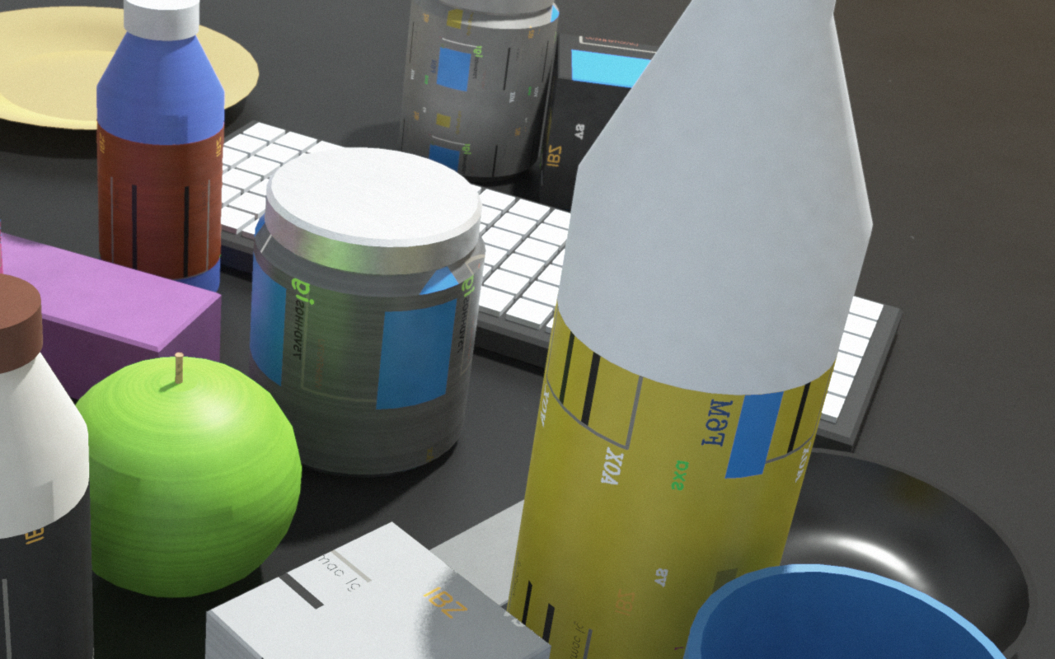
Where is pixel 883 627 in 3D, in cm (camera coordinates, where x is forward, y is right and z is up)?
(38.7, 9.3, -7.7)

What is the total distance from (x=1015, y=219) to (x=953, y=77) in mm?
235

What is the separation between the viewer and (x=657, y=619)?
0.401 metres

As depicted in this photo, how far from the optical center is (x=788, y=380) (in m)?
0.368

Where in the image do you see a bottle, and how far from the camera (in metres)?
(161, 147), 0.611 metres

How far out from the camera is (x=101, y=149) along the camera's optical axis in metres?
0.622

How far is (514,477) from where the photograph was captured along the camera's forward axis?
578mm

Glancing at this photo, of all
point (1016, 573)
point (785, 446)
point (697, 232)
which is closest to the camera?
point (697, 232)

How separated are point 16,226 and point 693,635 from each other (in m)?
0.458

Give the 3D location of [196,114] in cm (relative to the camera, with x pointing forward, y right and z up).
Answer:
(61.0, -13.6, 8.8)

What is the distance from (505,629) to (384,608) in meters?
0.031

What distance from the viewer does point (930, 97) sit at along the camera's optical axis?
1015 millimetres

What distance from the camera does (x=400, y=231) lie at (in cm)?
52.0

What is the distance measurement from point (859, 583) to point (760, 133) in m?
0.122

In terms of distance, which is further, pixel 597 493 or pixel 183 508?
pixel 183 508

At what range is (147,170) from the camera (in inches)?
24.22

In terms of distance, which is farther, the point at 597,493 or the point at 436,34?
the point at 436,34

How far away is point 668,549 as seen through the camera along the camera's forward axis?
15.32 inches
